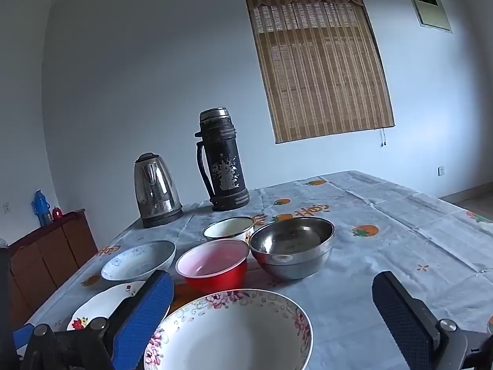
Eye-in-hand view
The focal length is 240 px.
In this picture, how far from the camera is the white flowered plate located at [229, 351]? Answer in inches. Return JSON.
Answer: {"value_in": 8.7}
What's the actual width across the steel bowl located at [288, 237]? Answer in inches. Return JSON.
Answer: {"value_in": 4.3}
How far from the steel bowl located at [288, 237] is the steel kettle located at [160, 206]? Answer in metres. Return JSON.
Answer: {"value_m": 0.556}
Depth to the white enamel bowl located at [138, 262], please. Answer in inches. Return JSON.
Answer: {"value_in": 18.2}
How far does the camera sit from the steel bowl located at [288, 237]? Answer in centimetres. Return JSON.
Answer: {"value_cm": 39.0}
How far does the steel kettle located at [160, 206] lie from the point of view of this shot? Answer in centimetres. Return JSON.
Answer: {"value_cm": 76.2}
